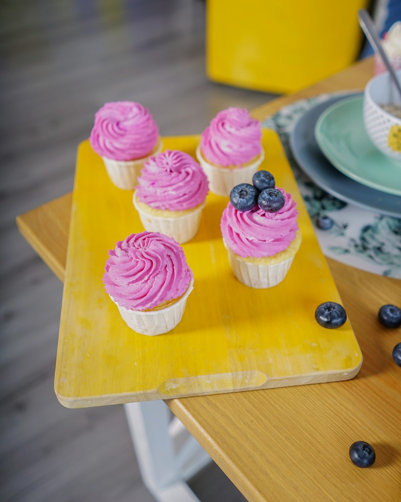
Q1. Exceeds 12 cm in width: the cupcake with blueberry topping at (260, 232)? (yes/no)
A1. no

Q2. Exceeds 3.7 cm in width: the pink frosting at (146, 271)? (yes/no)
A2. yes

Q3. Exceeds 3 cm in width: the blueberry at (331, 315)? (yes/no)
A3. no

Q4. Exceeds 30 cm in width: the yellow wooden cutting board? (yes/no)
A4. no

Q5. Tell me how far into the scene the cupcake liner at (156, 316) sits, measured from the camera. (in centimetres)
A5. 48.2 cm

